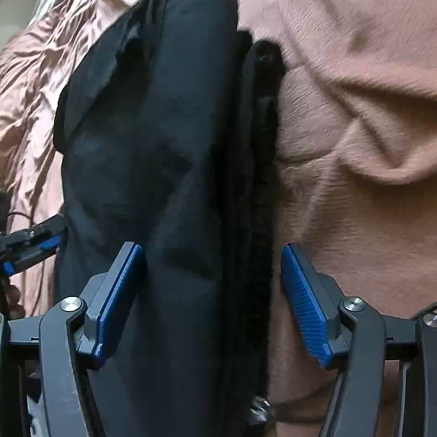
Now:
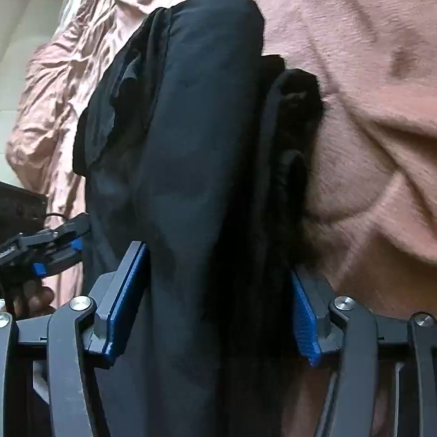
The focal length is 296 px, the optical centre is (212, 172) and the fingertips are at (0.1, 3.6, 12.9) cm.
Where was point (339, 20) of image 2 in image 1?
[310, 11]
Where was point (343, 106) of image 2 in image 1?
[310, 74]
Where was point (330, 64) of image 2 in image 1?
[300, 43]
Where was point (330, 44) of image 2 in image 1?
[301, 29]
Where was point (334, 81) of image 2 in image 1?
[303, 55]
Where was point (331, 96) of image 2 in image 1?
[300, 67]
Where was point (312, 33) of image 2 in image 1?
[287, 21]
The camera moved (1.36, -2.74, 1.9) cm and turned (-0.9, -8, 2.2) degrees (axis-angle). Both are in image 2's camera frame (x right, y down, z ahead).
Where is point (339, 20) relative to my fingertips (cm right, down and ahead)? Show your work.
Same point in image 1: (310, 11)
Lens distortion: too large to triangulate
Depth ≈ 12.3 cm
Right of the camera ≈ 6.3 cm
Down from the camera ≈ -7.5 cm
From the fingertips = (right, down, depth) − fingertips = (6.3, -7.5, 12.3) − (0.1, 3.6, 12.9) = (6.2, -11.1, -0.6) cm
Between the fingers? no
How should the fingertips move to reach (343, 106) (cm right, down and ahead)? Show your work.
Same point in image 1: (310, 74)
Lens distortion: too large to triangulate
Depth ≈ 11.5 cm
Right of the camera ≈ 5.6 cm
Down from the camera ≈ -2.8 cm
From the fingertips = (right, down, depth) − fingertips = (5.6, -2.8, 11.5) − (0.1, 3.6, 12.9) = (5.5, -6.4, -1.4) cm
Between the fingers? no
